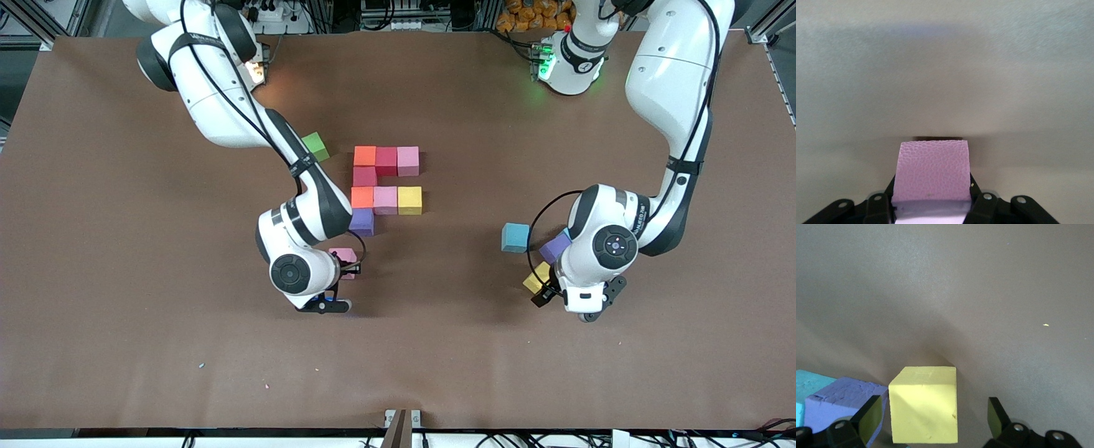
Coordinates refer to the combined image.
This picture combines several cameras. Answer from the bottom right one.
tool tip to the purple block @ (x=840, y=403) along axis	9 millimetres
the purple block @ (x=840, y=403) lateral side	left
